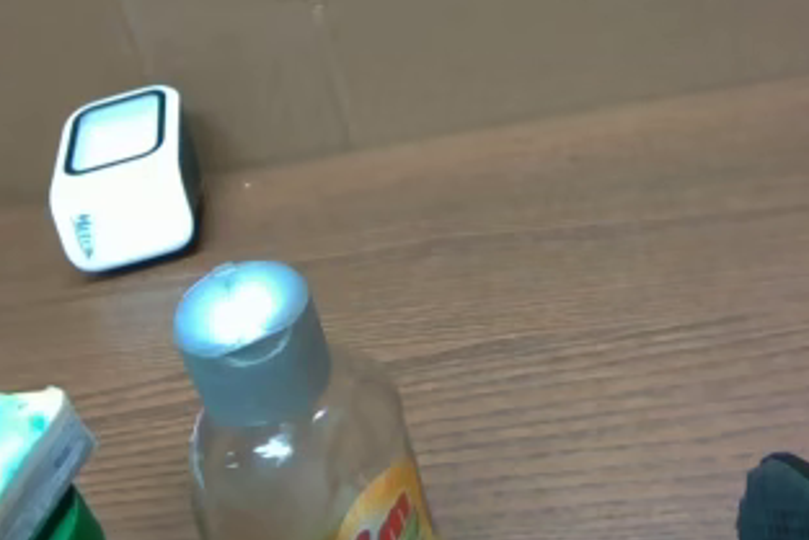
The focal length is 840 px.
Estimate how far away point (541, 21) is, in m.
0.584
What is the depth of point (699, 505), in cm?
29.5
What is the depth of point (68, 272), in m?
0.593
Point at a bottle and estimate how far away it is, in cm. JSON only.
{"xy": [311, 510], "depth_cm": 18.6}
